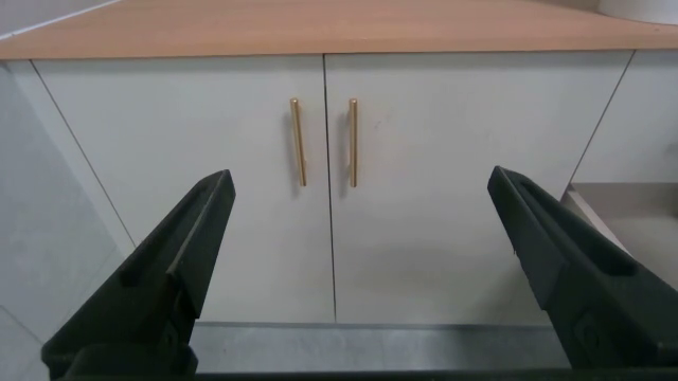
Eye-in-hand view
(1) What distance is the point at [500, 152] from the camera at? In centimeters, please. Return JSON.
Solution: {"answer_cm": 51.6}
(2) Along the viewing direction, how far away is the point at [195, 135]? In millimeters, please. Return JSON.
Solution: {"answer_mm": 507}
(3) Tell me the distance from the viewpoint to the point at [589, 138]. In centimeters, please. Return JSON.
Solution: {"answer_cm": 49.7}
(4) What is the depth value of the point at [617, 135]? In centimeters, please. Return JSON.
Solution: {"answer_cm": 49.4}
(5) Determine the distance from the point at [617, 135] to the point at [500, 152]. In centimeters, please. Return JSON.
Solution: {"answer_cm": 16.4}
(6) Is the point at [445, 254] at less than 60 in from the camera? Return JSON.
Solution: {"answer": true}
